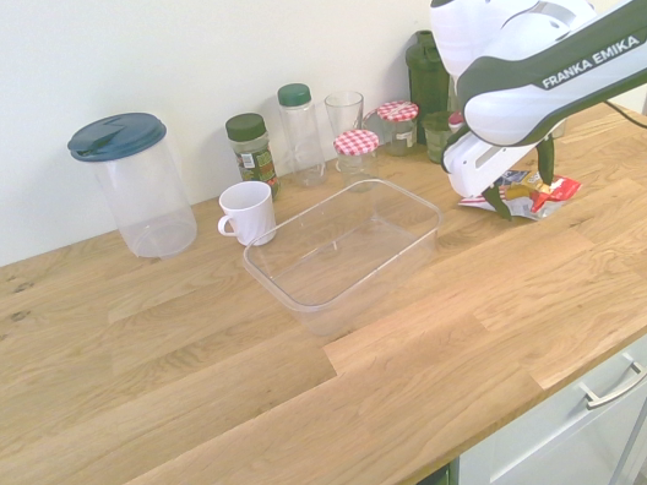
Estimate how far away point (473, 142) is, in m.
0.610
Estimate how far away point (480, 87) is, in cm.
43.9
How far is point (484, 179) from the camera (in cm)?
64.2
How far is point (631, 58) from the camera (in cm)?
35.2
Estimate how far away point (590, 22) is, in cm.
36.6
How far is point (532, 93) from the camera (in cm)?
41.4
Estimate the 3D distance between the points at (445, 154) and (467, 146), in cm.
3.0
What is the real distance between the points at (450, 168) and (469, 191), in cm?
4.4
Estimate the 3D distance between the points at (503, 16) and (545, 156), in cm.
26.0
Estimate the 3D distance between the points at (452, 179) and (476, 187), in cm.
3.3
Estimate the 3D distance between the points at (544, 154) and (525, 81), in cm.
30.7
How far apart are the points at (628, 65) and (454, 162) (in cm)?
27.8
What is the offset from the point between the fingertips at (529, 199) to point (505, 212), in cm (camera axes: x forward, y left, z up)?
-3.3, 4.5, -2.1
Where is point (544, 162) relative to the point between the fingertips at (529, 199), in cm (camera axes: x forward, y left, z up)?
-3.0, -1.3, 5.3
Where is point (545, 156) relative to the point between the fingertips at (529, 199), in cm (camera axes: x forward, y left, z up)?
-4.2, -1.1, 6.1
